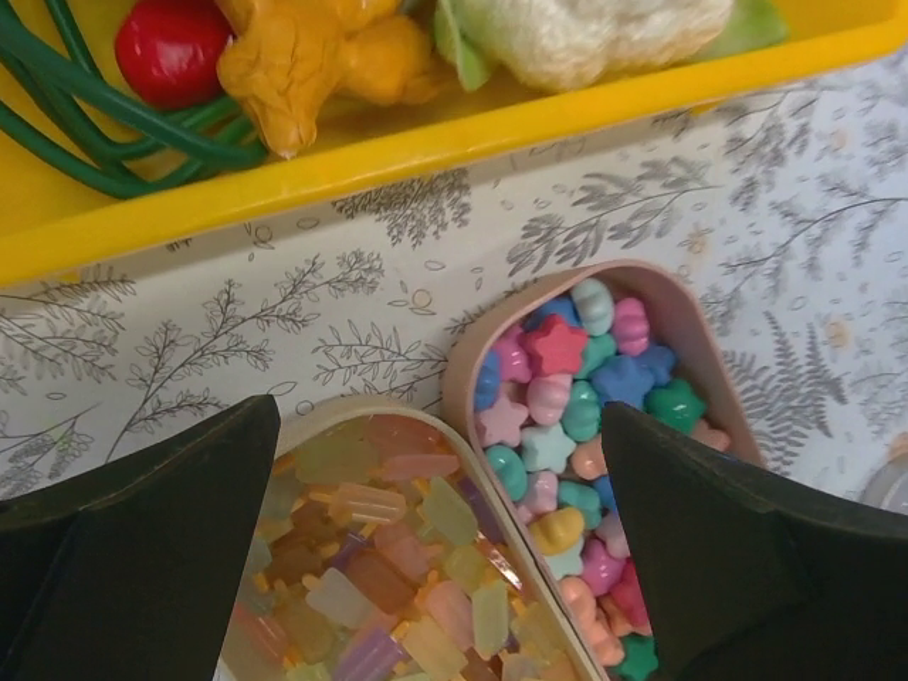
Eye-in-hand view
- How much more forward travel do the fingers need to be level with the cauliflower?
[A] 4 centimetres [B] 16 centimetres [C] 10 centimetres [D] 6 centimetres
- C
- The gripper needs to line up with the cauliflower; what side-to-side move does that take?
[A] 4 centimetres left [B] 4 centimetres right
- B
